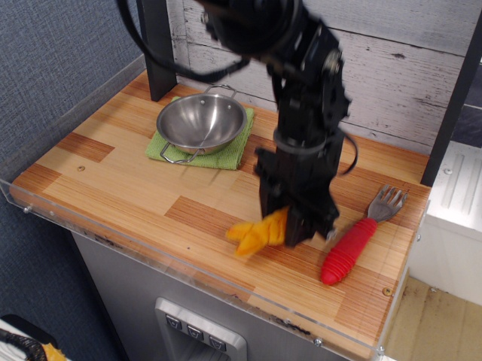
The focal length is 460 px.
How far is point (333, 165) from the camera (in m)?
0.37
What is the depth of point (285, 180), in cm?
36.9
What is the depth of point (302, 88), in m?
0.33
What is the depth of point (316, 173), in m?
0.37
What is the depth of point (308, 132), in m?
0.33
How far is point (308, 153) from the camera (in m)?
0.34
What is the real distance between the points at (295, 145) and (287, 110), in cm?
2.8
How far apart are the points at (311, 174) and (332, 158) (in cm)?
2.2
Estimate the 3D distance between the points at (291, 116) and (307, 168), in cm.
4.9
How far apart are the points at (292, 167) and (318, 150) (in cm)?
2.5
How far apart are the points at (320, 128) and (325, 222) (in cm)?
7.6
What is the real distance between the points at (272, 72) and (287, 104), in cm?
2.5
